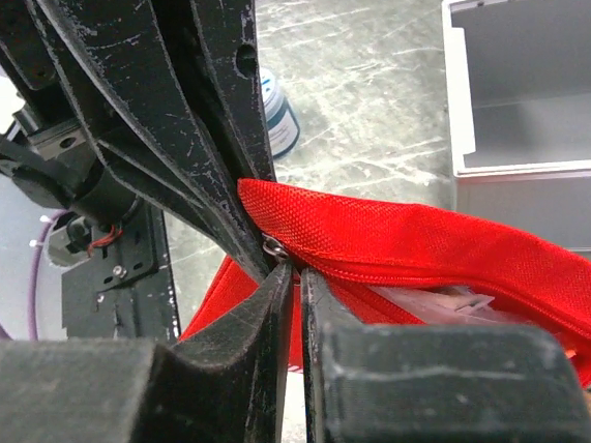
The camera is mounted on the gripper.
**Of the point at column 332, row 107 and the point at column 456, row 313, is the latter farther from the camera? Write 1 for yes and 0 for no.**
0

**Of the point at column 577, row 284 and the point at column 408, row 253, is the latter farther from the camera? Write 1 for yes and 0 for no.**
0

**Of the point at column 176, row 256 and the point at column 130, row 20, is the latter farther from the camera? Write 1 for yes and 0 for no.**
0

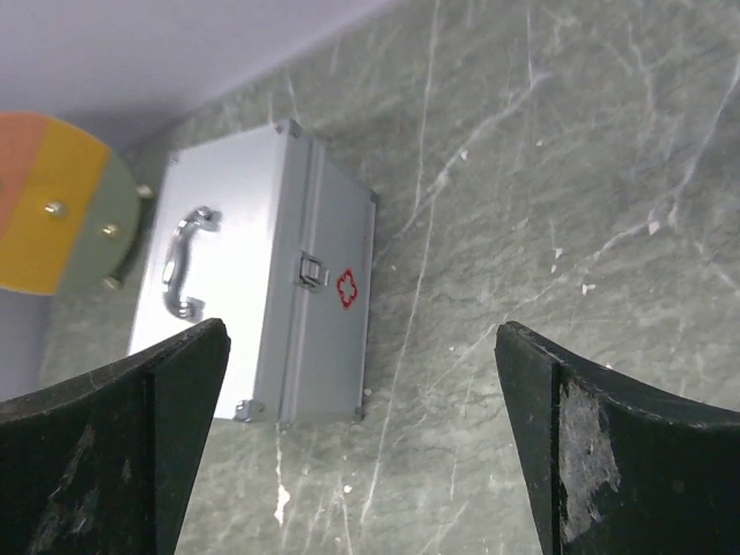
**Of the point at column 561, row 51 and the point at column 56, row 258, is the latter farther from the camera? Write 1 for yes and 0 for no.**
1

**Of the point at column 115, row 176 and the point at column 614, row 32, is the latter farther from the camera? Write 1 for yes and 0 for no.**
0

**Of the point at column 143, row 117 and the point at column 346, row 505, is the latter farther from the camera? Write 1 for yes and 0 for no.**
0

